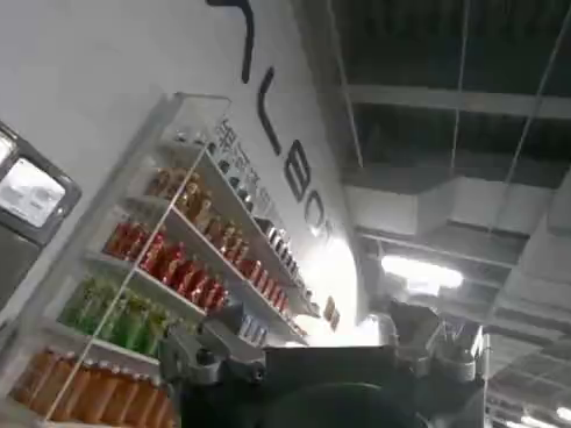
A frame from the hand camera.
Estimate the distance between the camera and pixel (130, 379).
5.1 ft
What depth does the camera see pixel (271, 19) at?
9.3 ft
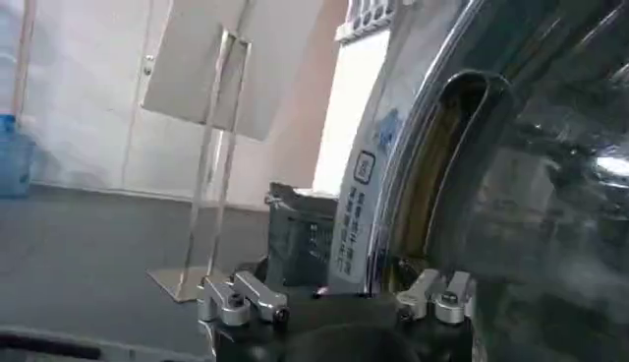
Estimate the distance between the camera and pixel (204, 229).
7.2 ft
What depth does the camera see pixel (88, 191) at?
8.8 ft
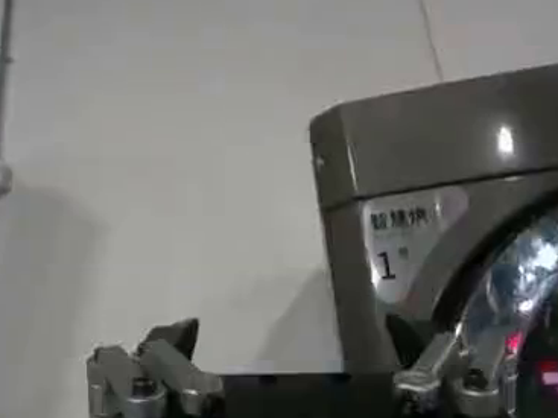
Estimate the distance between the camera and pixel (44, 280).
4.8 ft
What depth does the camera see pixel (209, 359) at?
4.4 ft
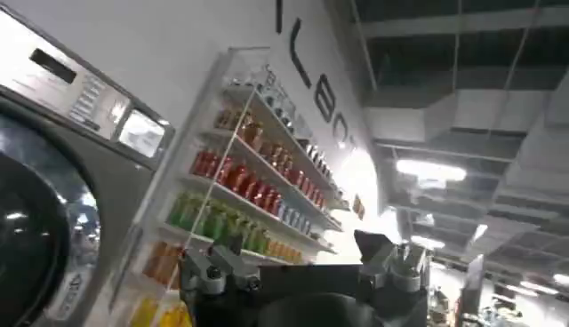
Estimate the distance between the camera and pixel (102, 312).
4.6 ft
What depth does the camera see pixel (80, 241) at?
2.0 ft
